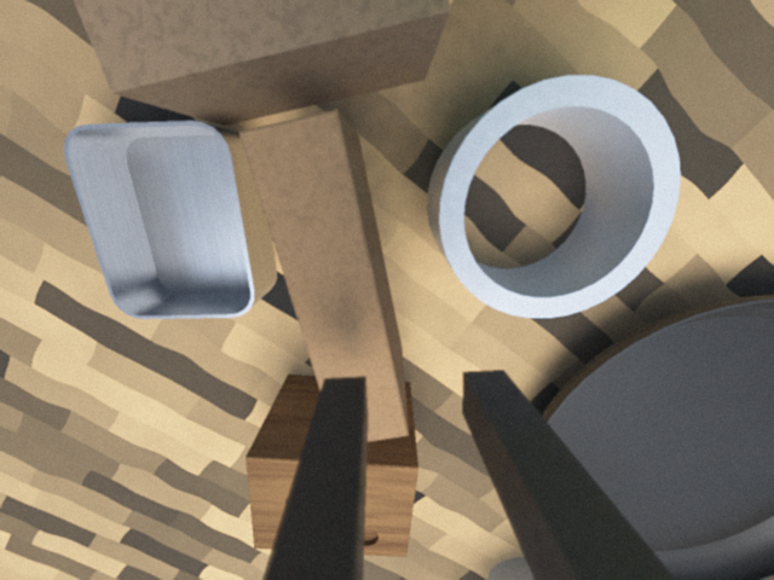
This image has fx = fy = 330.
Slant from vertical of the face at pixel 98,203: 0 deg
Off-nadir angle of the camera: 19 deg
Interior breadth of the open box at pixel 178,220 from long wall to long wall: 0.07 m
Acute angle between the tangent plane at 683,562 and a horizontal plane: 34 deg
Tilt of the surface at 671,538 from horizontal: 0 deg
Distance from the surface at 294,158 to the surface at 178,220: 0.12 m
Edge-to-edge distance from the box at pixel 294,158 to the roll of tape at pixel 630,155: 0.03 m
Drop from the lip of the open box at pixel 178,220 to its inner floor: 0.03 m
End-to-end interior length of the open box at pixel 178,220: 0.09 m
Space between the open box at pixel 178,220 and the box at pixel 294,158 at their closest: 0.02 m
